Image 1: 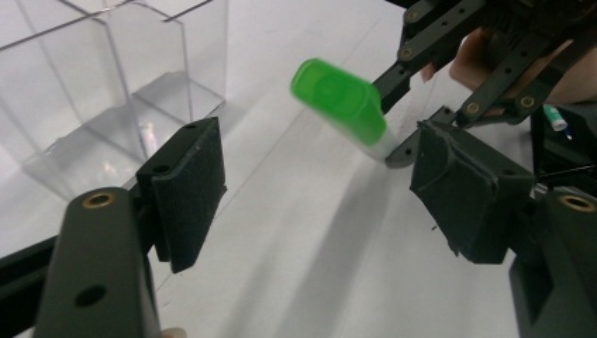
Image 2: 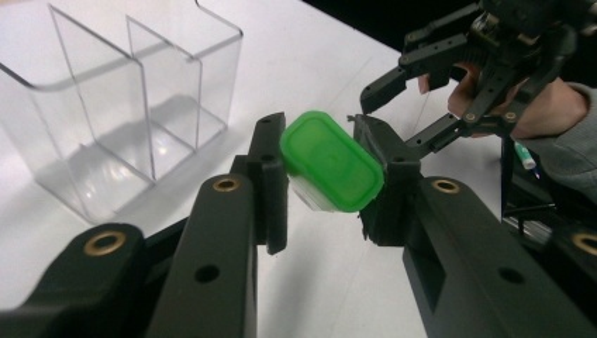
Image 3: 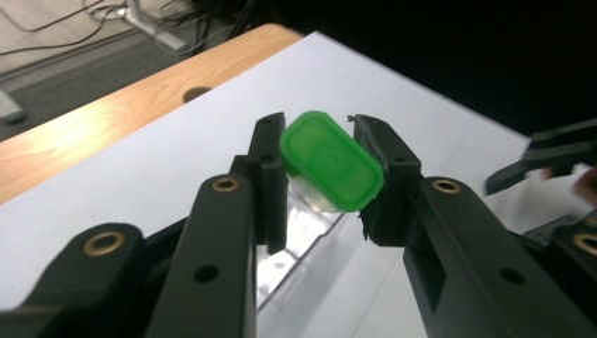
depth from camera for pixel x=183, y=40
1.586 m.
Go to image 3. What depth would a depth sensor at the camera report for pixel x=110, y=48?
1.483 m.
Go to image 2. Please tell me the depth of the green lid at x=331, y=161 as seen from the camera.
0.082 m.
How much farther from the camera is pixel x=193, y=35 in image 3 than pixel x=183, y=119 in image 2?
1.415 m.
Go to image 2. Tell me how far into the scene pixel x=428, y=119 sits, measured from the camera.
0.380 m.
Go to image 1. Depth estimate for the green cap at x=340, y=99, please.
0.088 m.
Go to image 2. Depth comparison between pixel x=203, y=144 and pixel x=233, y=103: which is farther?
Pixel x=233, y=103.
